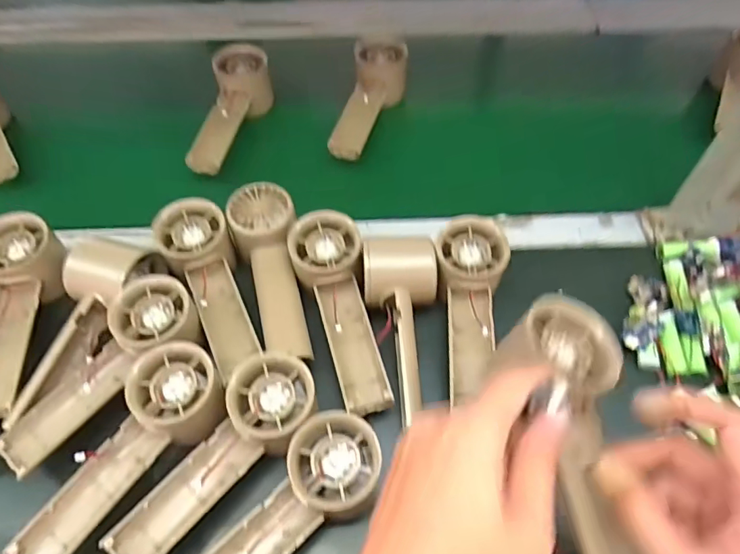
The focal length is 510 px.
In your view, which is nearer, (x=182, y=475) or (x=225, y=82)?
(x=182, y=475)

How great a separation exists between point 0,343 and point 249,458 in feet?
0.702

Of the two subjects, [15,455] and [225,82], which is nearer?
[15,455]

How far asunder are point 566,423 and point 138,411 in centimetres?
26.1

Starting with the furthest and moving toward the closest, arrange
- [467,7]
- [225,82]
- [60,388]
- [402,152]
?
[467,7]
[402,152]
[225,82]
[60,388]

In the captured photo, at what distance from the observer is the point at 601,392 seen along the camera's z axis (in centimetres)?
27.0

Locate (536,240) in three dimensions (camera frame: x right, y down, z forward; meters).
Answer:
(0.149, -0.033, 0.456)

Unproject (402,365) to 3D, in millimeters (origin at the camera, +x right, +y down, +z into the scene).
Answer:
(24, 64, 365)

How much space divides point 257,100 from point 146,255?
0.240m

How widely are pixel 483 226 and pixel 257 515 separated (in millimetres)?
263

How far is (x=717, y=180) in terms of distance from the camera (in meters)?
0.424

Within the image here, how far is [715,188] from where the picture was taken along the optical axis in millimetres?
427

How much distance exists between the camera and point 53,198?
0.613m

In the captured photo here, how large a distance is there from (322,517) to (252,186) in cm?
26.2

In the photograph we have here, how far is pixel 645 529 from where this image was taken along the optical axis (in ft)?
0.734

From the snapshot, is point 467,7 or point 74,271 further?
point 467,7

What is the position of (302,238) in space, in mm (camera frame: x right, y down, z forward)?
(-54, -30, 404)

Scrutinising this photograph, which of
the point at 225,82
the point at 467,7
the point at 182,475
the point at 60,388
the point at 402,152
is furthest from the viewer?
the point at 467,7

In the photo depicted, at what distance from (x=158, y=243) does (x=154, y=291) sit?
43mm

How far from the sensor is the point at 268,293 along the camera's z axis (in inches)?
15.78

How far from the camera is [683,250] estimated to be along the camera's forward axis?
0.429 m

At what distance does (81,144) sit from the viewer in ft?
2.079

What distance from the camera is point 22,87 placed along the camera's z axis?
590 millimetres
